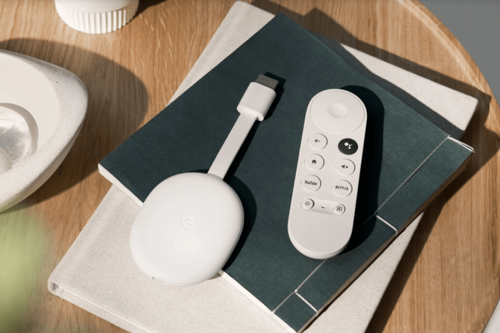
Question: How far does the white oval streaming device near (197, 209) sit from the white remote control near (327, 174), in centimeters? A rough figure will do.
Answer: about 8 cm

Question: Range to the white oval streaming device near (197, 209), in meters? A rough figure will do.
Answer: about 0.43 m

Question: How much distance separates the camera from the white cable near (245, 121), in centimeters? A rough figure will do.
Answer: about 47 cm

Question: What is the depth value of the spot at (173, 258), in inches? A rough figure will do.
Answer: about 16 in

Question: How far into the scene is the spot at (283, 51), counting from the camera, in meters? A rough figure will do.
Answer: about 0.51 m

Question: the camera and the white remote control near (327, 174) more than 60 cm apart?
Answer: no

